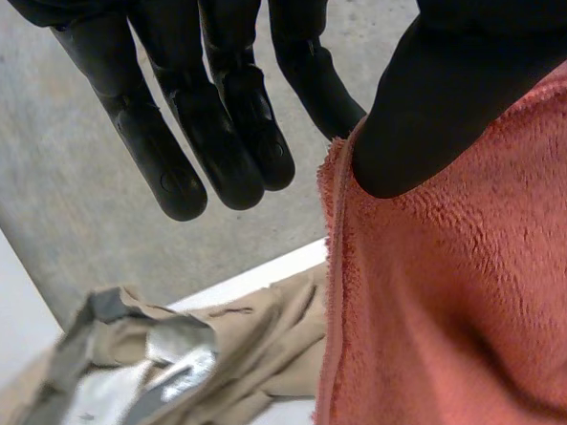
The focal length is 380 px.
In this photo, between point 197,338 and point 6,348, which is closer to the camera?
point 197,338

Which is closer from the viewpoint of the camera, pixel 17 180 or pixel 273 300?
pixel 273 300

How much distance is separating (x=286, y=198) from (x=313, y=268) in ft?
0.745

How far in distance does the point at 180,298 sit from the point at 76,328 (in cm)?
23.9

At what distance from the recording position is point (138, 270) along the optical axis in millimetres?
665

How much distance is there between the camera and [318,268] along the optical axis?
49.2 cm

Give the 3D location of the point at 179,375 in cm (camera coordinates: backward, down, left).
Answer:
(-32.7, 14.3, 9.1)

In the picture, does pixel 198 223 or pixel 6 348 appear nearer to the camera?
pixel 6 348

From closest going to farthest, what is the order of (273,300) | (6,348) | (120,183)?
(273,300) < (6,348) < (120,183)

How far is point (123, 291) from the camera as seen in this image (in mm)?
452

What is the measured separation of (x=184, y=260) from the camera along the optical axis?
67.8 centimetres

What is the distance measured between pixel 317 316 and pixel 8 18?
619 mm

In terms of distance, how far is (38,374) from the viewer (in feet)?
1.415

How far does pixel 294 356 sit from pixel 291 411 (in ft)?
0.150

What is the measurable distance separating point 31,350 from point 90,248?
0.574 ft

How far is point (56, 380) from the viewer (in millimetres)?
447

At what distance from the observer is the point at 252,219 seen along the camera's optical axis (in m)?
0.688

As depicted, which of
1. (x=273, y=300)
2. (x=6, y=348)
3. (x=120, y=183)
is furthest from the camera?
(x=120, y=183)

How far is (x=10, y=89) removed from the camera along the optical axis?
0.573 meters

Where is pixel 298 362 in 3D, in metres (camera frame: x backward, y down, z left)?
(-0.346, 0.139, -0.014)

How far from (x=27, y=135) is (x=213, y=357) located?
1.649 feet

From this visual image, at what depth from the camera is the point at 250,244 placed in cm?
69.6

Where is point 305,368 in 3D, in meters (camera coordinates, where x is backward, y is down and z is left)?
(-0.339, 0.141, -0.020)
